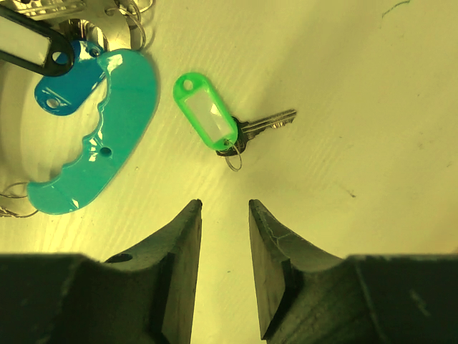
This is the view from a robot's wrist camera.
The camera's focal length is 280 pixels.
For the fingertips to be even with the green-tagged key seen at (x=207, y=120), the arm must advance 0.046 m.
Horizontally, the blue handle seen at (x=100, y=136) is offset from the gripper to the left.
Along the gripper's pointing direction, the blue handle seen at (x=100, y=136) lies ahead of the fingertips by 0.036 m.
